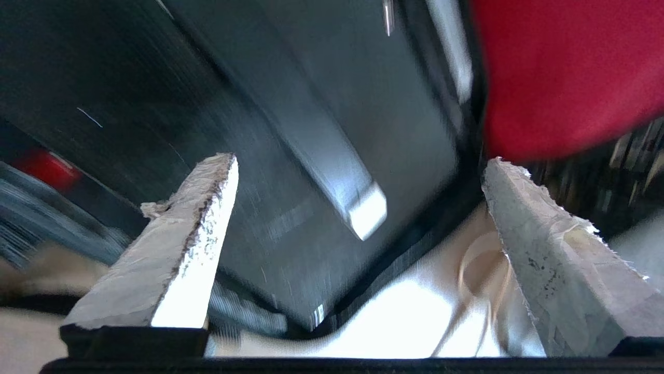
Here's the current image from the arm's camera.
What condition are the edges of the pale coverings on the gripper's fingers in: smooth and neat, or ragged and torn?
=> Ragged and torn
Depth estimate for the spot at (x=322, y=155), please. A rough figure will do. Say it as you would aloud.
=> Eighteen centimetres
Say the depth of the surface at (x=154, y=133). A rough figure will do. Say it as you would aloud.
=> Fourteen centimetres
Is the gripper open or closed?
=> Open
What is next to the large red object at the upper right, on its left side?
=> A large dark, flat-surfaced object is next to it on the left.
